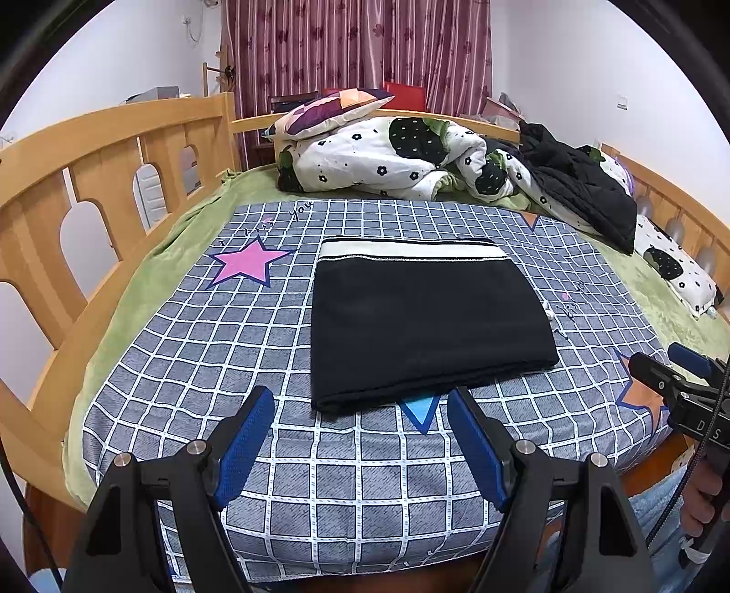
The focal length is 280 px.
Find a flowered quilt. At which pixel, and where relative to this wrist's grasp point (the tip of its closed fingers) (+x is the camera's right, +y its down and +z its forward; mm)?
(393,155), offset (86, -465, 527)

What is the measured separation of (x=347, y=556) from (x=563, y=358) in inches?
15.04

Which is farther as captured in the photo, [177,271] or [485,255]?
[177,271]

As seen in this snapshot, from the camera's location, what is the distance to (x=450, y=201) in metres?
0.767

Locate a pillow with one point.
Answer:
[329,110]

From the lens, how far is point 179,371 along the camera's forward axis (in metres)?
0.307

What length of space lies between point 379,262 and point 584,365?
1.185ft

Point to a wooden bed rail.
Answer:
(91, 183)

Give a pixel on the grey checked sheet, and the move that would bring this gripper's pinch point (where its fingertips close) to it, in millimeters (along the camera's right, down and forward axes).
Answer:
(219, 347), offset (-191, 6, 216)

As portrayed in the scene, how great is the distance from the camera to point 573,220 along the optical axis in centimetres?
72.5

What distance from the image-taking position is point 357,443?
0.808 feet

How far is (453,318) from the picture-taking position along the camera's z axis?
345 mm

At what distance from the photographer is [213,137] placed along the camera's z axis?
793 millimetres

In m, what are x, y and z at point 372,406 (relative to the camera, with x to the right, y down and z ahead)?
(0.013, 0.095, 0.289)

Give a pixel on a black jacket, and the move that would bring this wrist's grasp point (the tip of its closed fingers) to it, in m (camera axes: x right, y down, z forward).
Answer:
(584, 183), offset (0.809, -0.519, 0.552)

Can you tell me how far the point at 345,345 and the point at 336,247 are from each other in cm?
19.2

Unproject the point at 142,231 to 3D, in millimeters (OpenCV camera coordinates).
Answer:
(-503, -199, 481)

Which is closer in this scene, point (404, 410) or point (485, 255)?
point (404, 410)

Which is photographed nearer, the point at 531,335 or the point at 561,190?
the point at 531,335

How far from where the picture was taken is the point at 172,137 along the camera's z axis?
0.530 meters

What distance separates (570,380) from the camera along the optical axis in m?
0.306

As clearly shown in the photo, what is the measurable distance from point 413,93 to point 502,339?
2.291m
